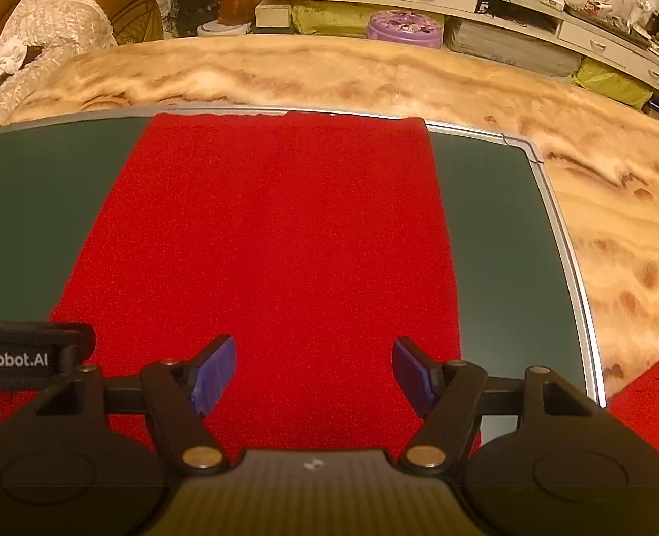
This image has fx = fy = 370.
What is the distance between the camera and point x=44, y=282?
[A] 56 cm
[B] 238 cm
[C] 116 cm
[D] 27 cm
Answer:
[D] 27 cm
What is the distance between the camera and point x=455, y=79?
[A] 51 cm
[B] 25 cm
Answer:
[A] 51 cm
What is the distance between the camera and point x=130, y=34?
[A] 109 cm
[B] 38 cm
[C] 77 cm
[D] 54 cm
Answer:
[A] 109 cm
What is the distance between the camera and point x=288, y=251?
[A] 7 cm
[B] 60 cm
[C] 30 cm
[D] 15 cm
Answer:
[C] 30 cm
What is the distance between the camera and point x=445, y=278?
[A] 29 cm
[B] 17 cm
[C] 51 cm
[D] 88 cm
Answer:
[A] 29 cm
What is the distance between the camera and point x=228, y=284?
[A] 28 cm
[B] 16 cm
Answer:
[A] 28 cm
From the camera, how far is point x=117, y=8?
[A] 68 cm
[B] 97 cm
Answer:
[B] 97 cm
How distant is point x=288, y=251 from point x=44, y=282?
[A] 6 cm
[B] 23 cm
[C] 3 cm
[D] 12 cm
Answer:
[B] 23 cm
